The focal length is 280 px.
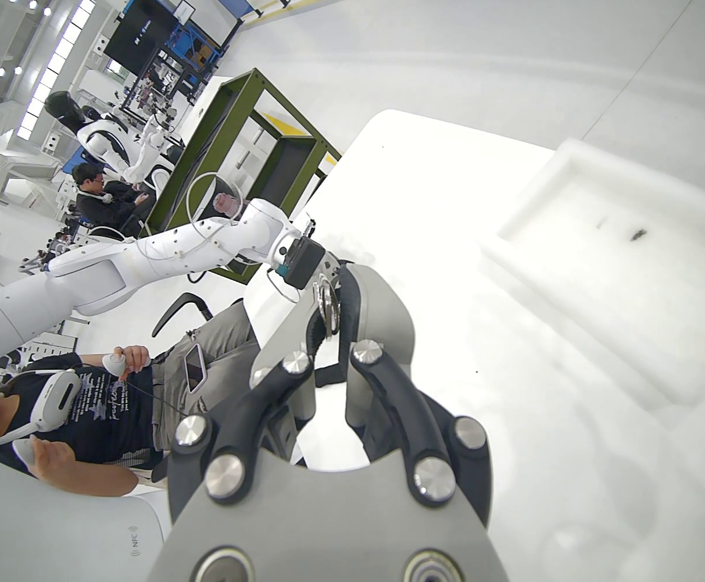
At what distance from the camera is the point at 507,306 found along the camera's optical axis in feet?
1.18

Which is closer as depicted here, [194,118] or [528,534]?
[528,534]

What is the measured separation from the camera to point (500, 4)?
1.34 m

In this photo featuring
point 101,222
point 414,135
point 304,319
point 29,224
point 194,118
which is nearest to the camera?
point 304,319

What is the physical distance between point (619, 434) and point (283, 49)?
4286mm

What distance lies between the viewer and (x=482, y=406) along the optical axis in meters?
0.34

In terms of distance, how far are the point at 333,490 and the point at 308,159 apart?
1.14 m

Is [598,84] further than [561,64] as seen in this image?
No

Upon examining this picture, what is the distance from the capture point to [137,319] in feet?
10.04

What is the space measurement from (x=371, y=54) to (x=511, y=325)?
92.46 inches

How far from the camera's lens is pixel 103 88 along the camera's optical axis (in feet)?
13.42

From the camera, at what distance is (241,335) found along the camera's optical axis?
33.49 inches

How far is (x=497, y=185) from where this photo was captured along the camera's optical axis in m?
0.41

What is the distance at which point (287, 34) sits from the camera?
10.428 ft

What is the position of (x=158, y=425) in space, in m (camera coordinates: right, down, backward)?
(-0.576, 0.401, -0.771)

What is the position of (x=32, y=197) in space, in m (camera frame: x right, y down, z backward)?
(-5.295, -1.545, -3.914)

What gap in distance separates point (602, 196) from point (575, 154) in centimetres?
5.8

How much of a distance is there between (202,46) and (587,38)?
18.265ft

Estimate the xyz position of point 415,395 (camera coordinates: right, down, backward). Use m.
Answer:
(0.017, 0.029, -0.077)

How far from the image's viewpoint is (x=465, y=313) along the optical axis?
38.7 cm

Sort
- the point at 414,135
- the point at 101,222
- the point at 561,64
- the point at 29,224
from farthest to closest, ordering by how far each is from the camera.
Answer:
the point at 29,224 → the point at 101,222 → the point at 561,64 → the point at 414,135

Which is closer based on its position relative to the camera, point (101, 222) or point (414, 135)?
point (414, 135)

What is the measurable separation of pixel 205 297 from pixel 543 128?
7.915 feet
